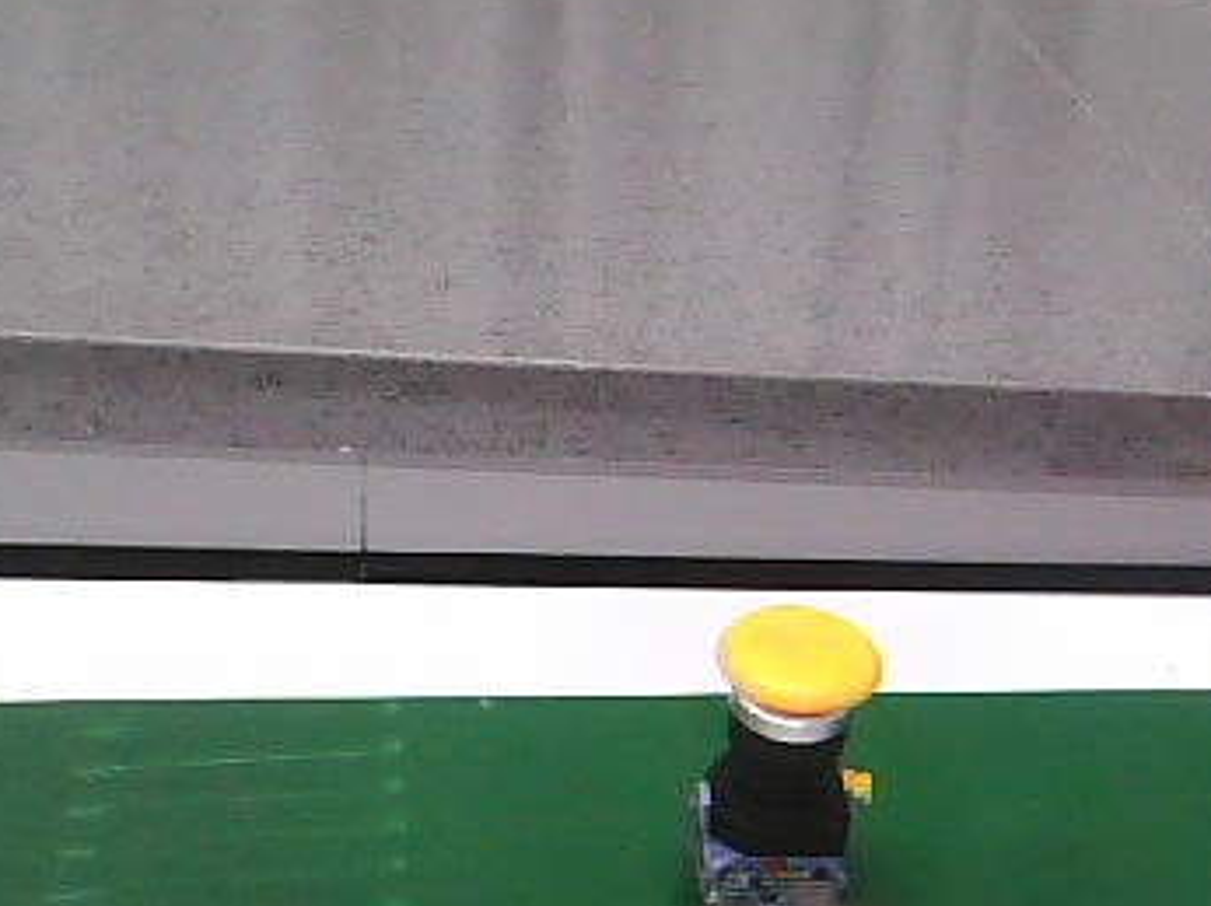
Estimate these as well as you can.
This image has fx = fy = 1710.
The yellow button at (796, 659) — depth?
Approx. 38.6 centimeters
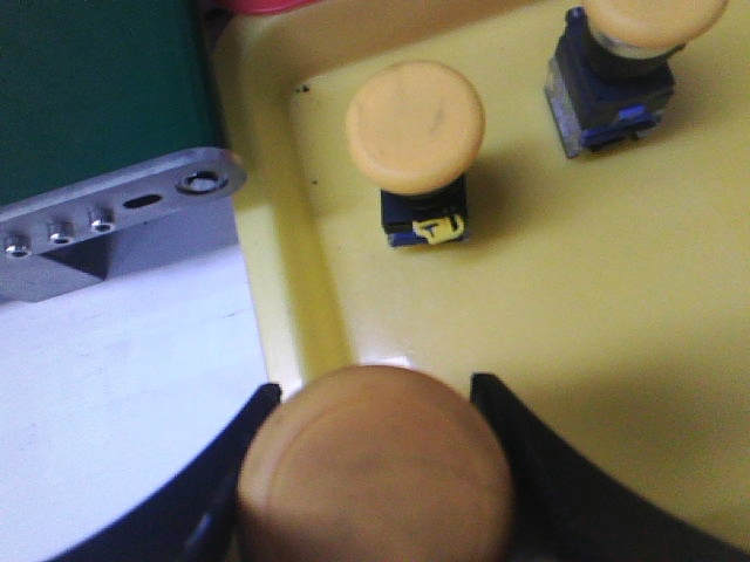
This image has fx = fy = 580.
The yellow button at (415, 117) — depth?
Approx. 15.4 centimeters
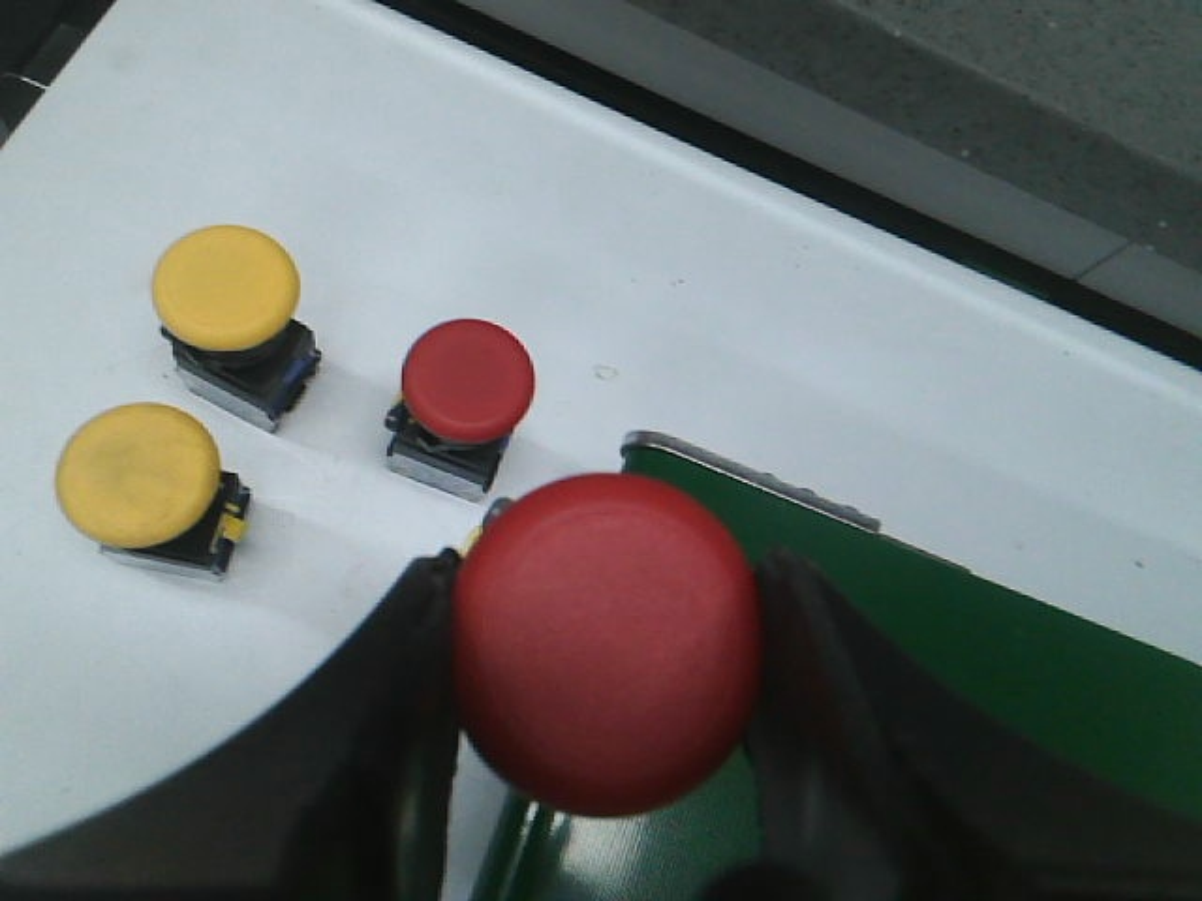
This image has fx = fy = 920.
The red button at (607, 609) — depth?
Approx. 11.1 centimeters
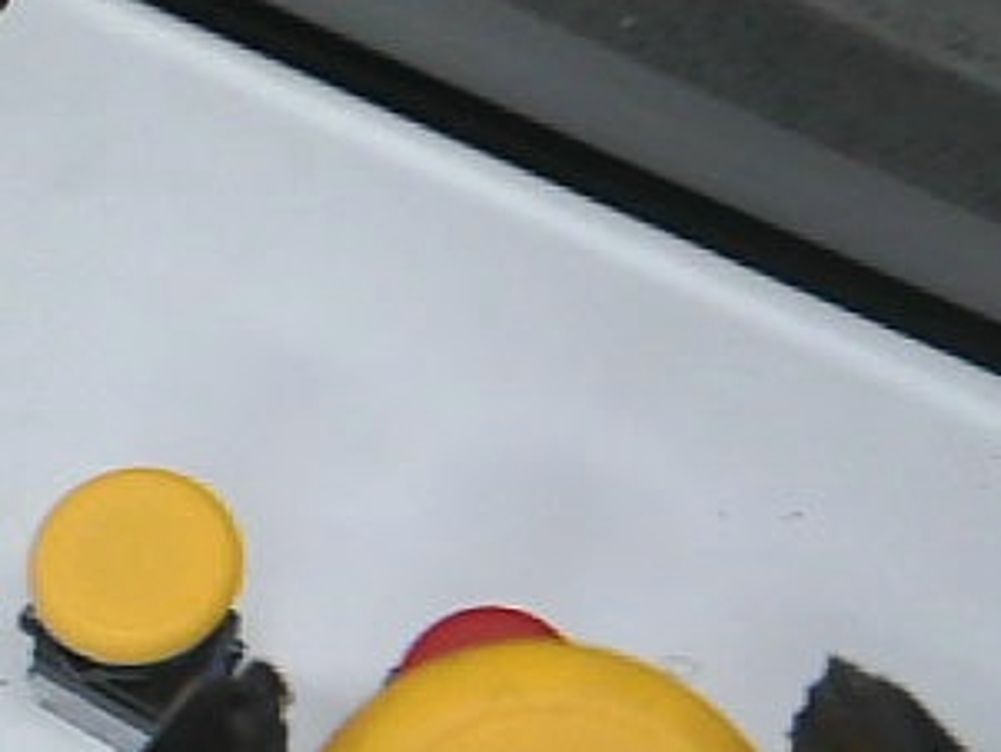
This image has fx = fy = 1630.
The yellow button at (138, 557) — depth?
Approx. 30.0 centimeters
